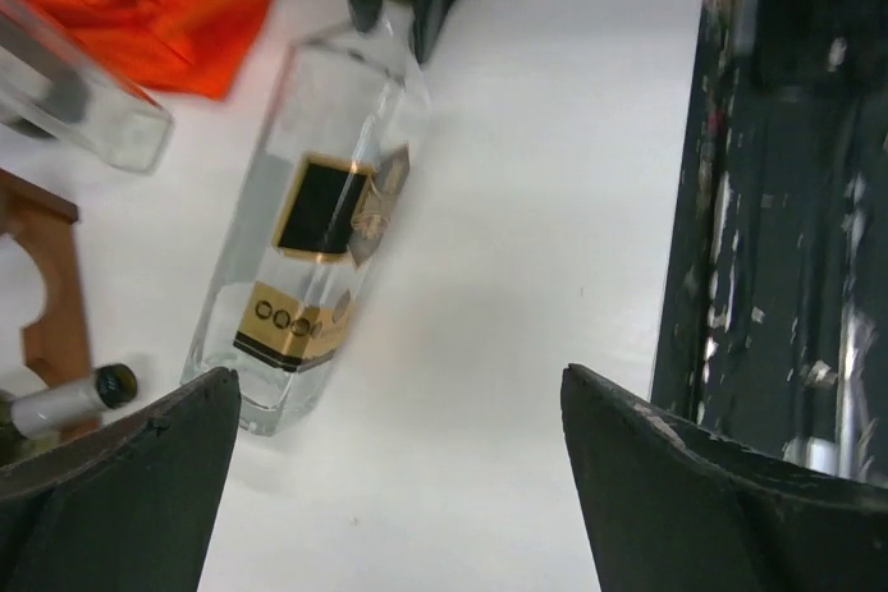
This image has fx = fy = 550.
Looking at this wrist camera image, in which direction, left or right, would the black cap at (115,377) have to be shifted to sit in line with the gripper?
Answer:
right
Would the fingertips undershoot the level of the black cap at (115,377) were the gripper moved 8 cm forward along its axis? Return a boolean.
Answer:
true
